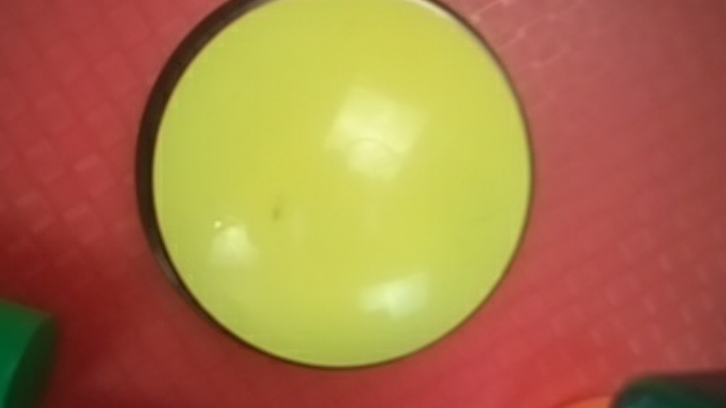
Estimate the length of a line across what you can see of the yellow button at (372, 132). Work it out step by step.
True size ≈ 7.3 cm
Edge pixels: (198, 307), (473, 32)
Apparent size = √((473 - 198)² + (307 - 32)²) = 389 px
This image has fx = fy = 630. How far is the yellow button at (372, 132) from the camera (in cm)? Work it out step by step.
Distance from the camera = focal length × true size / apparent size = 630 × 7.3 / 389 = 11.8 cm
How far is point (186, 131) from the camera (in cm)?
11.0
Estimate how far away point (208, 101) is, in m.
0.11
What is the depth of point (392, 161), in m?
0.11
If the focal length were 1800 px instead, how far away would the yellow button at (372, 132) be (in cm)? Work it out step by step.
Distance from the camera = focal length × true size / apparent size = 1800 × 7.3 / 389 = 33.8 cm
